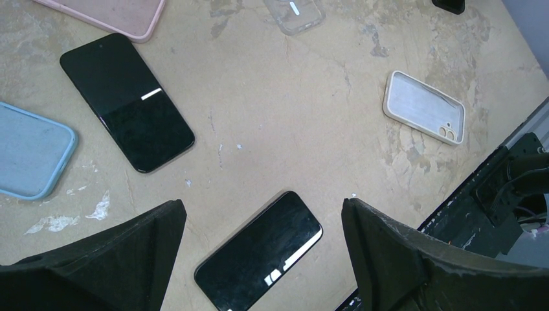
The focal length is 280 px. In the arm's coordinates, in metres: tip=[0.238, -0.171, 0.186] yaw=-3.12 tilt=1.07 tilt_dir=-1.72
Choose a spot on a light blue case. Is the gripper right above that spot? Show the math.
Light blue case: at (39, 142)
Where the gripper would land: (223, 211)
Offset right in the picture ≈ -0.179 m
Offset up in the picture ≈ 0.063 m
Picture right, in the arm's axes = (cos(yaw), sin(yaw)) = (cos(-3.12), sin(-3.12)) = (-1.000, -0.022)
Picture up, in the arm's axes = (-sin(yaw), cos(yaw)) = (0.022, -1.000)
Move = offset right × picture right + offset up × picture up = -0.179 × (-1.000, -0.022) + 0.063 × (0.022, -1.000) = (0.180, -0.059) m
New position = tip + move = (0.238, -0.171) + (0.180, -0.059) = (0.418, -0.230) m
Distance to move = √(0.180² + (-0.059)²) = 0.189 m
Lined up (within 0.02 m)? 0.189 ≥ 0.02, so no
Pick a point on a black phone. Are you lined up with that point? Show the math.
Black phone: at (105, 68)
Where the gripper would land: (223, 211)
Offset right in the picture ≈ -0.132 m
Offset up in the picture ≈ 0.146 m
Picture right, in the arm's axes = (cos(yaw), sin(yaw)) = (cos(-3.12), sin(-3.12)) = (-1.000, -0.022)
Picture up, in the arm's axes = (-sin(yaw), cos(yaw)) = (0.022, -1.000)
Move = offset right × picture right + offset up × picture up = -0.132 × (-1.000, -0.022) + 0.146 × (0.022, -1.000) = (0.135, -0.143) m
New position = tip + move = (0.238, -0.171) + (0.135, -0.143) = (0.373, -0.314) m
Distance to move = √(0.135² + (-0.143)²) = 0.197 m
Lined up (within 0.02 m)? 0.197 ≥ 0.02, so no
